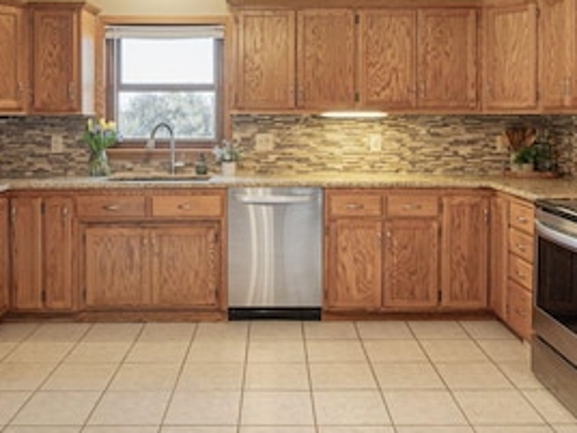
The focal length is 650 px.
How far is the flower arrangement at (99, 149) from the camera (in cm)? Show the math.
Edges: (104, 119), (91, 175)
True size ≈ 39.3 cm
Size in the image = √((104 − 91)² + (175 − 119)²) = 57 px
Distance = focal length × true size ÷ size in the image = 650 × 39.3 ÷ 57 = 448.2 cm
